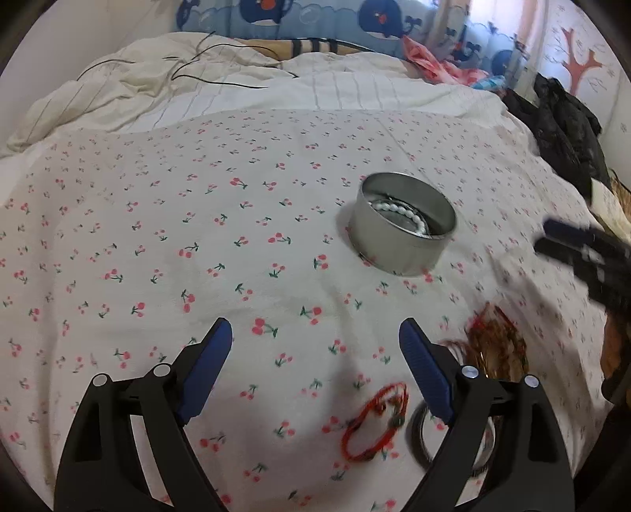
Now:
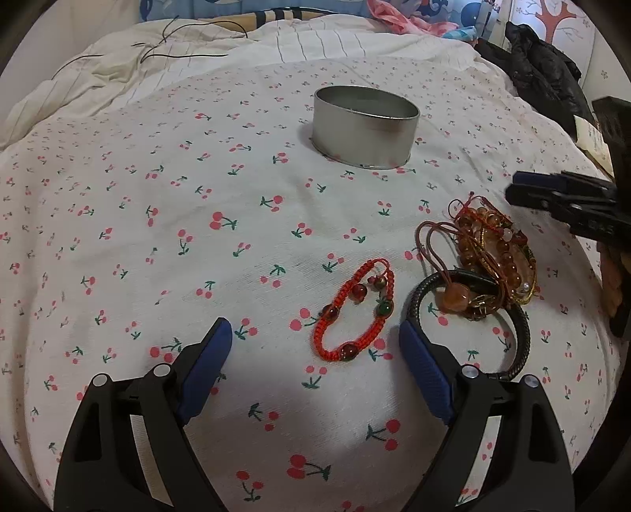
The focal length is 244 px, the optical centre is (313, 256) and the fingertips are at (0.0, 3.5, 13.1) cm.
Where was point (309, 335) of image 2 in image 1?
[337, 440]
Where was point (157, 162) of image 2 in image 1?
[191, 236]
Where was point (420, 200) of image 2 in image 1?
[442, 317]
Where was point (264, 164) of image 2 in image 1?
[304, 268]
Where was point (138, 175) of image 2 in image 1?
[170, 247]
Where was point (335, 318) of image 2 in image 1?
[358, 428]
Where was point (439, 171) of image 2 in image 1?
[463, 278]
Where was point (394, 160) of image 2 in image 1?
[424, 266]
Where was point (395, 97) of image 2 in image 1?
[433, 191]
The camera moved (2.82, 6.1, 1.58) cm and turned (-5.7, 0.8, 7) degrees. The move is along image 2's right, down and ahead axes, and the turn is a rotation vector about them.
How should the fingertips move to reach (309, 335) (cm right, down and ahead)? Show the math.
In image 1: (337, 440)
Lens distortion: too large to triangulate
Estimated depth ≈ 11.5 cm
Right of the camera ≈ -0.2 cm
Down from the camera ≈ 3.9 cm
Offset = (right, down, depth) - fingertips = (-0.2, 3.9, 11.5) - (0.0, 3.5, 13.1) = (-0.2, 0.4, -1.6) cm
Between the fingers? yes
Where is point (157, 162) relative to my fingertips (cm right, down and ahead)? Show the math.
In image 1: (191, 236)
Lens distortion: too large to triangulate
Estimated depth ≈ 17.8 cm
Right of the camera ≈ -14.3 cm
Down from the camera ≈ -8.7 cm
Offset = (right, down, depth) - fingertips = (-14.3, -8.7, 17.8) - (0.0, 3.5, 13.1) = (-14.3, -12.2, 4.7) cm
Between the fingers? no
